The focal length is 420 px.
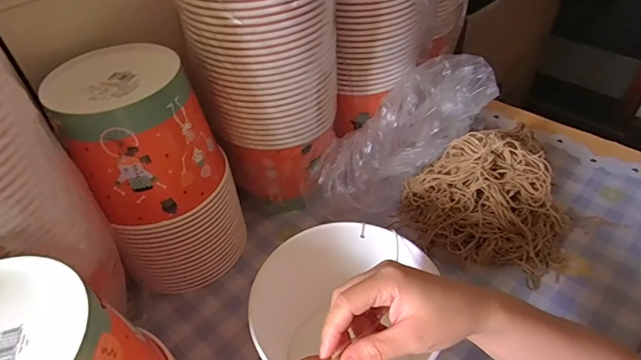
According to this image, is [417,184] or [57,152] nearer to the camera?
[57,152]

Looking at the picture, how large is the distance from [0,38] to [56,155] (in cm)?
15.4

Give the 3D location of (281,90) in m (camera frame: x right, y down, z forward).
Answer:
(-0.043, -0.098, 0.460)

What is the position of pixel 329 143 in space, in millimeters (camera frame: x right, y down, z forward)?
(12, -50, 573)

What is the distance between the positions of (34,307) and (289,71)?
30.3 cm

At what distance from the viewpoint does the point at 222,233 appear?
518 mm

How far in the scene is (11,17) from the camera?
403 mm

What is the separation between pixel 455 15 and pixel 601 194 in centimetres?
35.3

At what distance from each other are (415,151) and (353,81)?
5.01 inches

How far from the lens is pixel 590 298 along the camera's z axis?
1.634 feet

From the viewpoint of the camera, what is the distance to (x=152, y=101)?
1.317 feet

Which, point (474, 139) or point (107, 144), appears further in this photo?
point (474, 139)

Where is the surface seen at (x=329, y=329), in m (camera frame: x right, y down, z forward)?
(0.006, 0.099, 0.279)

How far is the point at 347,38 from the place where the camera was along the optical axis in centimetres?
53.6

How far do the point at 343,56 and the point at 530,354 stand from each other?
39.3cm

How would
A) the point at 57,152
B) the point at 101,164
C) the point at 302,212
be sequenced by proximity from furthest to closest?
the point at 302,212 → the point at 101,164 → the point at 57,152

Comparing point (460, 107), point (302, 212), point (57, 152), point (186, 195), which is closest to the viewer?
point (57, 152)

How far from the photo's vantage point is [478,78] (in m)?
0.540

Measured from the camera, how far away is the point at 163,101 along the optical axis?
40.3 centimetres

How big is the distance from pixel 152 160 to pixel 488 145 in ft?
1.348

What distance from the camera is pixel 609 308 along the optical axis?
0.487 metres

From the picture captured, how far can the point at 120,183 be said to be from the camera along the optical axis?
1.350 feet

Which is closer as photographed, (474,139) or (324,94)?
(324,94)
